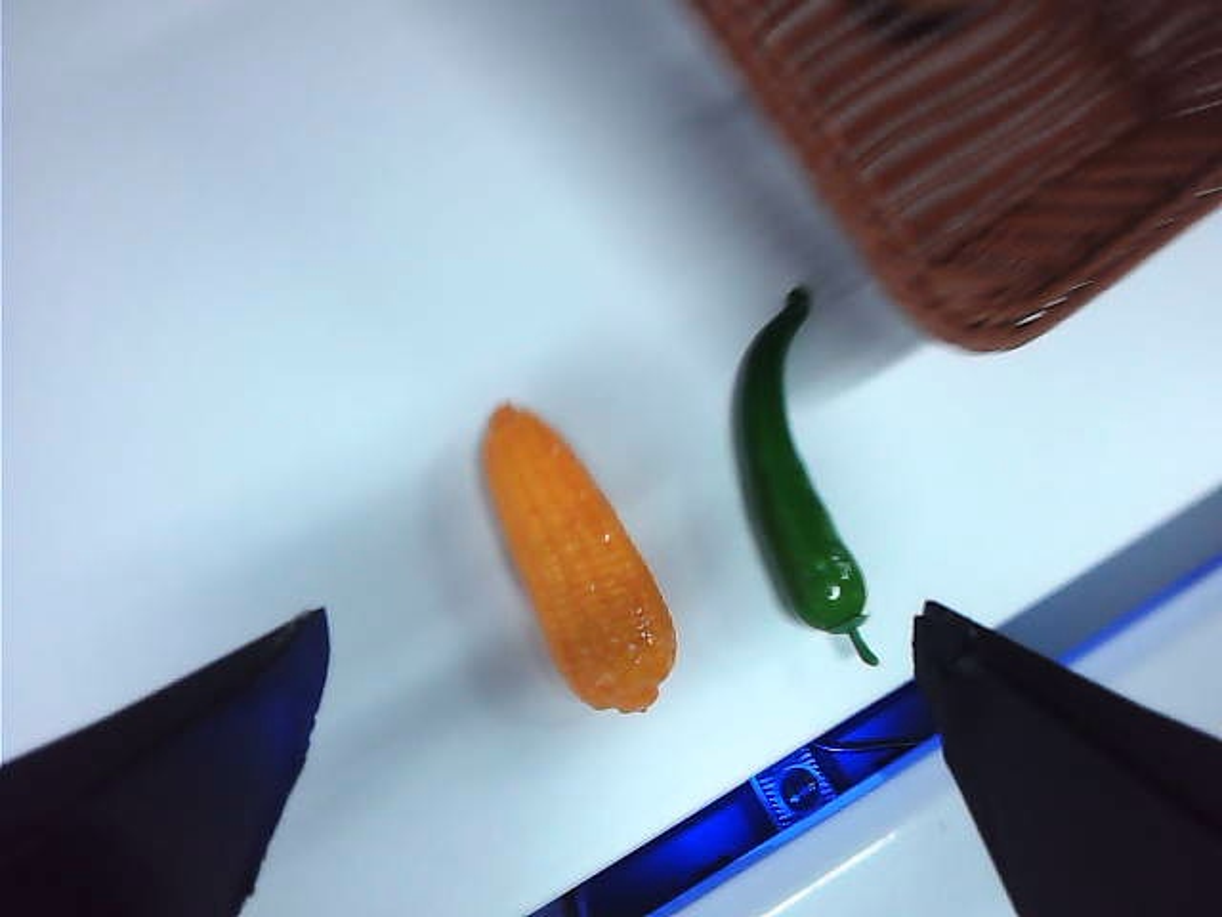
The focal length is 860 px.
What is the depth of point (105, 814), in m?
0.081
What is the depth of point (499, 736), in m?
0.355
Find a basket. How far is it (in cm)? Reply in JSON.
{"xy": [995, 153], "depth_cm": 40.0}
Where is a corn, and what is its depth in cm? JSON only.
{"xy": [573, 556], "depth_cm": 32.3}
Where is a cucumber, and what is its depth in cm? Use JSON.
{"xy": [793, 478], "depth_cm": 36.2}
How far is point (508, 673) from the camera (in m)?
0.360
